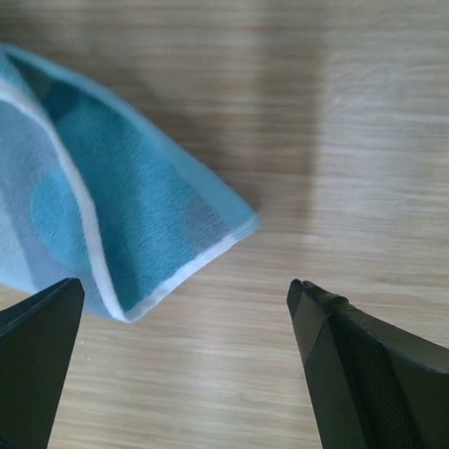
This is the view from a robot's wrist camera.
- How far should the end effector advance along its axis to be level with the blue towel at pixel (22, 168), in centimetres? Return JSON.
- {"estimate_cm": 3.6}
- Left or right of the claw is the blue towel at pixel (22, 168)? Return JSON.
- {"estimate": "left"}
